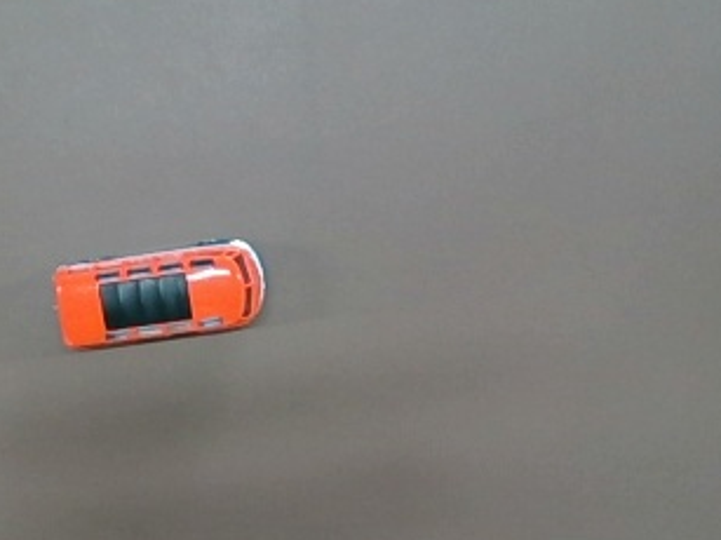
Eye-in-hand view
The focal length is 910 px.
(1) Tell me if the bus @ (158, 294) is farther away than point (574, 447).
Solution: no
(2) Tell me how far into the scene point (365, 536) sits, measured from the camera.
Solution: 59.1 cm
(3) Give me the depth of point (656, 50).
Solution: 58.7 cm
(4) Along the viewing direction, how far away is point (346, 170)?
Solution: 56.9 cm
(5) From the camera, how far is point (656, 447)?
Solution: 61.2 cm
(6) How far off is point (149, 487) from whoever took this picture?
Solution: 57.0 cm
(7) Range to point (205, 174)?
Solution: 55.7 cm
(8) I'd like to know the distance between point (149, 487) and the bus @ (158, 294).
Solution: 14.0 cm
